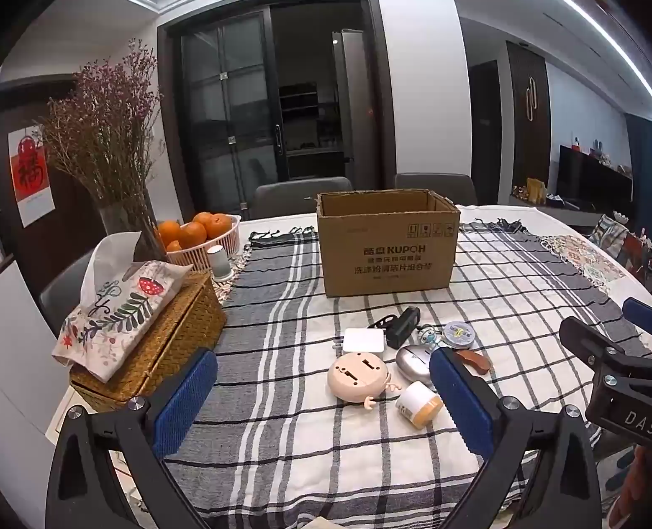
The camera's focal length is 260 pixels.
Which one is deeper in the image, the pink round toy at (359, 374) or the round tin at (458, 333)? The round tin is the more distant one.
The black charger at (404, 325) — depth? About 13.1 in from the camera.
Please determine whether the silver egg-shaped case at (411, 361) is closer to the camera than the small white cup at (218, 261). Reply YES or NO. YES.
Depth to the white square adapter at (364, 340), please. 12.8 in from the camera.
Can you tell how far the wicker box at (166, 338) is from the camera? The camera is 9.8 in from the wicker box at (166, 338).
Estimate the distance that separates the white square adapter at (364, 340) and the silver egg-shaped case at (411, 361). roughly 2.8 in
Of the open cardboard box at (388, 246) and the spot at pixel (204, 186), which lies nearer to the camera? The open cardboard box at (388, 246) is in front.
